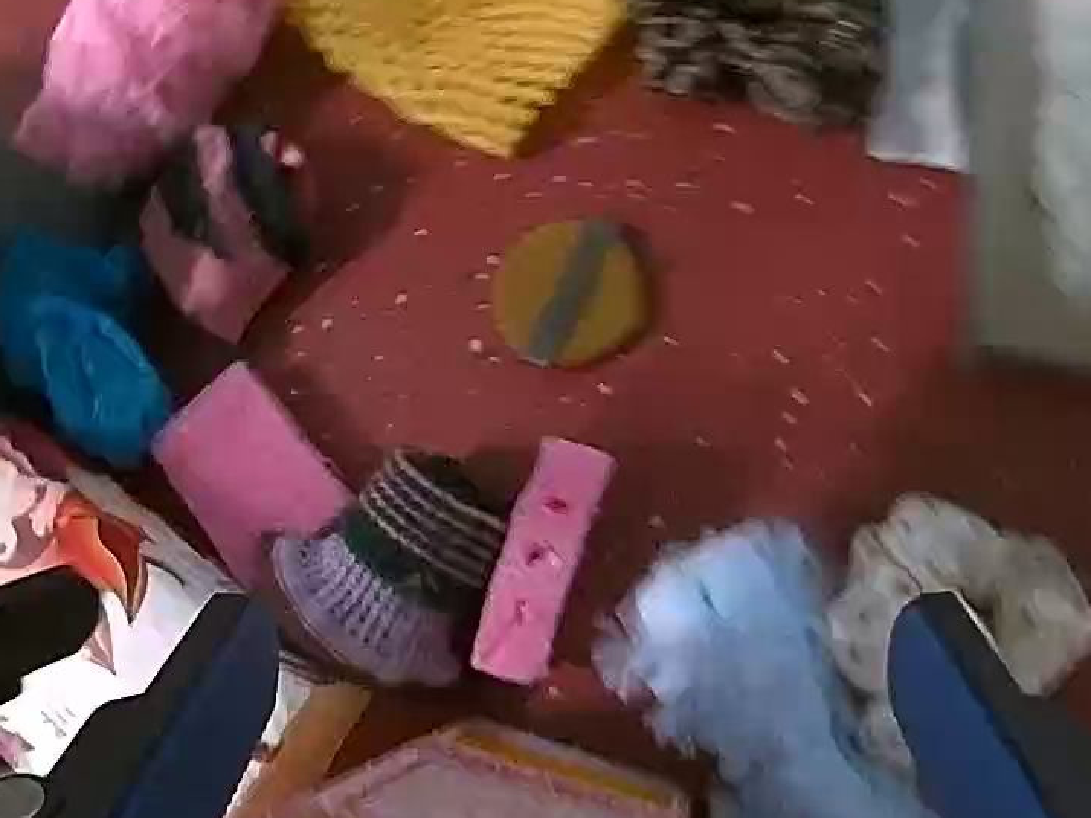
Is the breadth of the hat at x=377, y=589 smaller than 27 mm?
No
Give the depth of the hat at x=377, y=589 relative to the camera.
242 mm
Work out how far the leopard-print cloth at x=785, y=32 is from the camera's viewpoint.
286 mm
